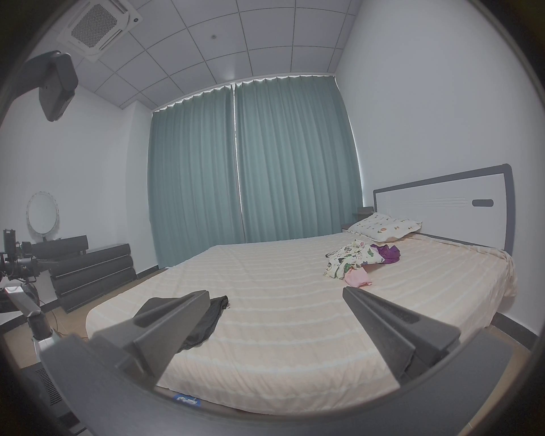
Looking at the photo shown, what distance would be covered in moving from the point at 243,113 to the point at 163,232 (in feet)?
7.336

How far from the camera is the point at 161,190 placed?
2.012m

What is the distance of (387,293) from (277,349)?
427 mm

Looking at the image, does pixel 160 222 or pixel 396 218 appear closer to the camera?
pixel 396 218

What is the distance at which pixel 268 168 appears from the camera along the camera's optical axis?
1.924 m

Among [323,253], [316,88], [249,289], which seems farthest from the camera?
[316,88]

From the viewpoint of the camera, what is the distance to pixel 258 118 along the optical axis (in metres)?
1.878

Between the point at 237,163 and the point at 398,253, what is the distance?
6.496 feet

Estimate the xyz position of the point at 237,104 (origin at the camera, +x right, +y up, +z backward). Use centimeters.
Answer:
(-52.5, 173.6, -186.9)

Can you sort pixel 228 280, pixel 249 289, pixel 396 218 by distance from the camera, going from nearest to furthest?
1. pixel 249 289
2. pixel 228 280
3. pixel 396 218

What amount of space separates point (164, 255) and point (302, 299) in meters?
2.510

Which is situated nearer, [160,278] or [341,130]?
[160,278]

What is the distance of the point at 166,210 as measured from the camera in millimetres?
2033

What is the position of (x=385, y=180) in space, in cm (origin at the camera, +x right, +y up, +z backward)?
(123.6, 42.1, -133.5)

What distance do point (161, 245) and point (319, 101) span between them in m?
3.383

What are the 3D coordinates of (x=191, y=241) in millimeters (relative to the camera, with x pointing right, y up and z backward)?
(-1226, -345, -2065)

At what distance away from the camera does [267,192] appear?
1947 millimetres

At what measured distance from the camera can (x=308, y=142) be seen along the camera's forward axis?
1.867 m

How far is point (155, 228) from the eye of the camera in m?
2.053

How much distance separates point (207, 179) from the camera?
197.2 centimetres

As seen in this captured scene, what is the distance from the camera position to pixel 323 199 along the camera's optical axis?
1922mm

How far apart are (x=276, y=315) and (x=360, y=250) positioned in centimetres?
52.5

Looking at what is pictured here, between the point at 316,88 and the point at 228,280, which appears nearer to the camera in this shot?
the point at 228,280
